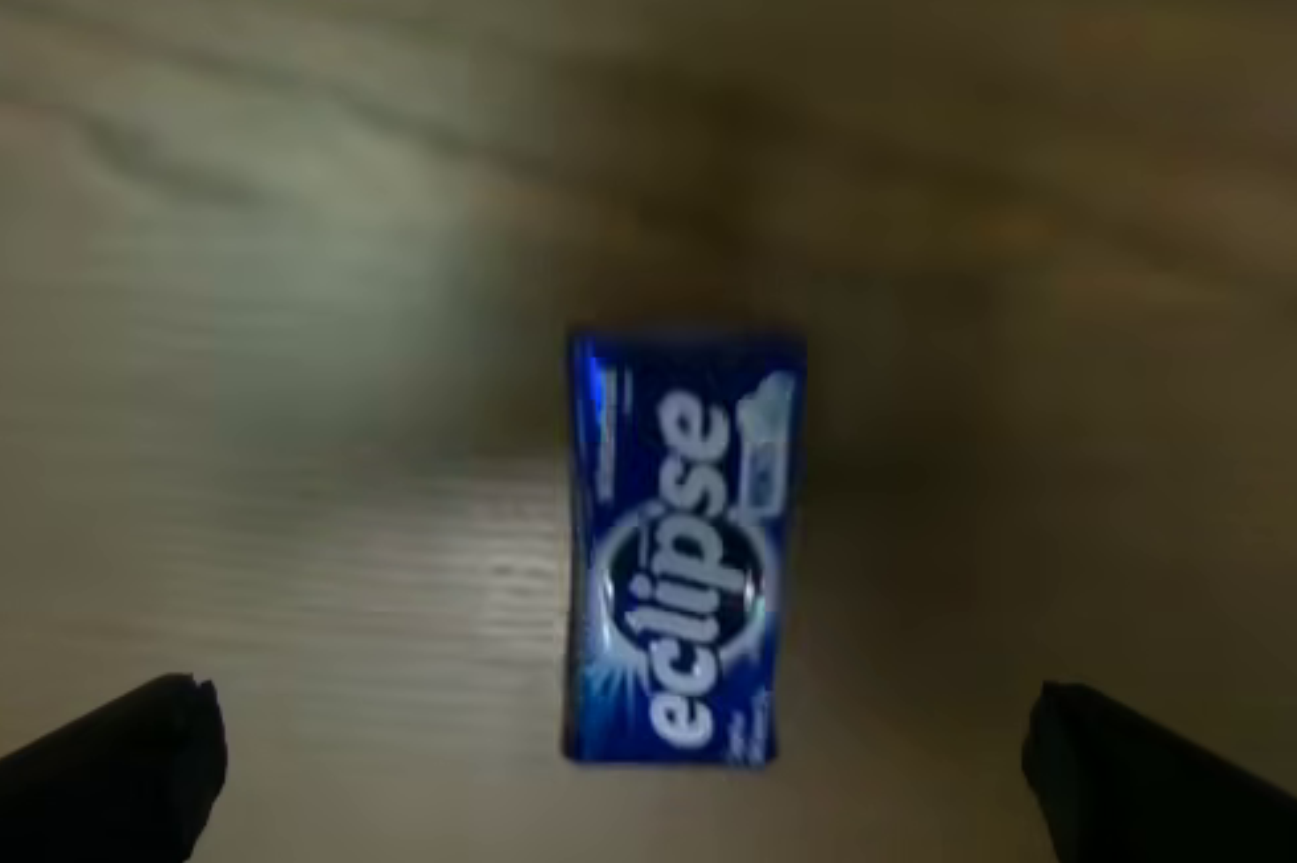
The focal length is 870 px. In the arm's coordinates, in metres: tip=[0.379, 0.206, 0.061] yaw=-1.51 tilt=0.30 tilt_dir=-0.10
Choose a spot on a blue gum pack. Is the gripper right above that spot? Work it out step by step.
Blue gum pack: pixel (681, 549)
Going straight down, the gripper lands at: (625, 546)
Gap right in the image ≈ 0.010 m
Gap up in the image ≈ 0.000 m
Image right, in the arm's axes = (cos(yaw), sin(yaw)) = (cos(-1.51), sin(-1.51)) = (0.061, -0.998)
Image up, in the arm's axes = (-sin(yaw), cos(yaw)) = (0.998, 0.061)
Move = gap right * image right + gap up * image up = 0.010 * (0.061, -0.998) + 0.000 * (0.998, 0.061) = (0.001, -0.010) m
Goal = tip + move = (0.379, 0.206) + (0.001, -0.010) = (0.380, 0.196) m
Distance to move = sqrt(0.001^2 + (-0.010)^2) = 0.010 m
Lined up (within 0.02 m)? 0.010 < 0.02, so yes
